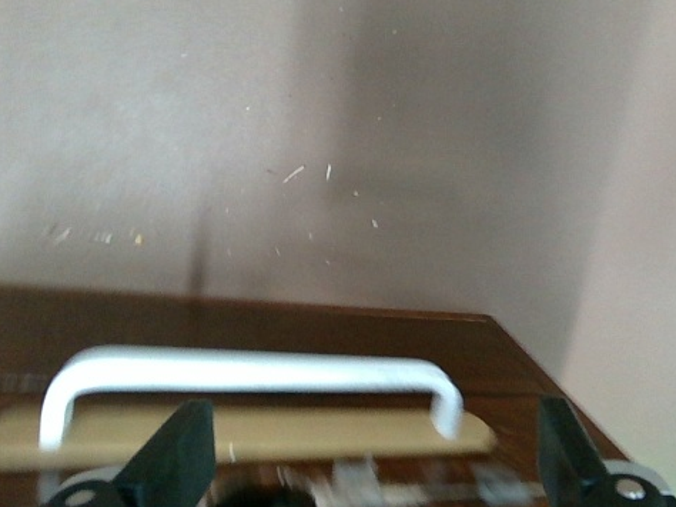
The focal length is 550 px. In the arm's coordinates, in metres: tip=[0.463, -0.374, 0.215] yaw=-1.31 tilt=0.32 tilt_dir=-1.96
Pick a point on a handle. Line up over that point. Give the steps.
Handle: at (103, 369)
Going straight down, the gripper lands at: (310, 218)
Gap right in the image: about -0.093 m
Gap up in the image: about -0.009 m
Image right, in the arm's axes = (cos(yaw), sin(yaw)) = (cos(-1.31), sin(-1.31)) = (0.258, -0.966)
Image up, in the arm's axes = (-sin(yaw), cos(yaw)) = (0.966, 0.258)
Move = gap right * image right + gap up * image up = -0.093 * (0.258, -0.966) + (-0.009) * (0.966, 0.258) = (-0.033, 0.088) m
New position = tip + move = (0.463, -0.374) + (-0.033, 0.088) = (0.430, -0.286) m
Distance to move = sqrt((-0.033)^2 + 0.088^2) = 0.094 m
Lined up already (within 0.02 m)? 0.094 >= 0.02, so no
